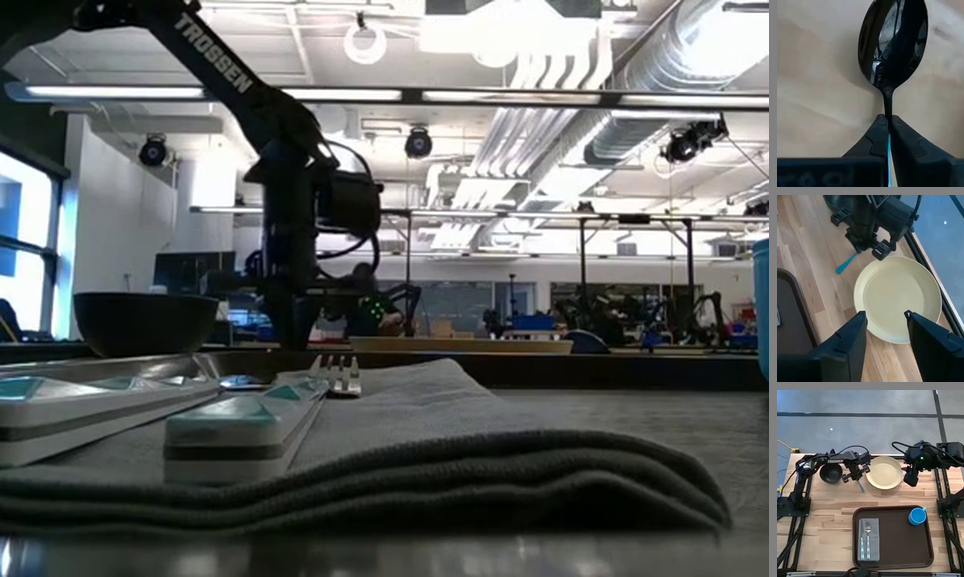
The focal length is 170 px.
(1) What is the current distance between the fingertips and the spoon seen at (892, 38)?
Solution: ~5.4 cm.
